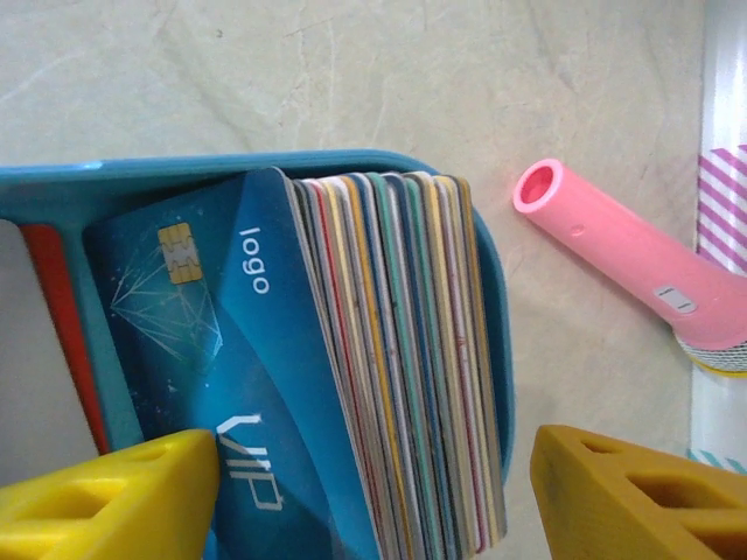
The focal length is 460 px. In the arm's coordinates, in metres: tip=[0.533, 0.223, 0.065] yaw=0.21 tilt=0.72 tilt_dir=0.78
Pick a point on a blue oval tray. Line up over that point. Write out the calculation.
Blue oval tray: pixel (70, 187)
Where the gripper would land: (375, 454)
Error right in the picture ~ -0.048 m
Error up in the picture ~ 0.053 m
Picture right, in the arm's axes = (cos(yaw), sin(yaw)) = (cos(0.21), sin(0.21)) = (0.978, 0.208)
Picture up, in the arm's axes = (-sin(yaw), cos(yaw)) = (-0.208, 0.978)
Move = error right * picture right + error up * picture up = -0.048 * (0.978, 0.208) + 0.053 * (-0.208, 0.978) = (-0.058, 0.042) m
Target = tip + move = (0.533, 0.223) + (-0.058, 0.042) = (0.475, 0.265) m
Length of the move = sqrt((-0.058)**2 + 0.042**2) = 0.072 m
Already lined up (within 0.02 m)? 0.072 >= 0.02, so no
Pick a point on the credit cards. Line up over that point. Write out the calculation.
Credit cards: pixel (385, 362)
Where the gripper would land: (375, 454)
Error right in the picture ~ -0.001 m
Error up in the picture ~ 0.021 m
Picture right, in the arm's axes = (cos(yaw), sin(yaw)) = (cos(0.21), sin(0.21)) = (0.978, 0.208)
Picture up, in the arm's axes = (-sin(yaw), cos(yaw)) = (-0.208, 0.978)
Move = error right * picture right + error up * picture up = -0.001 * (0.978, 0.208) + 0.021 * (-0.208, 0.978) = (-0.005, 0.020) m
Target = tip + move = (0.533, 0.223) + (-0.005, 0.020) = (0.528, 0.243) m
Length of the move = sqrt((-0.005)**2 + 0.020**2) = 0.021 m
Already lined up (within 0.02 m)? 0.021 >= 0.02, so no
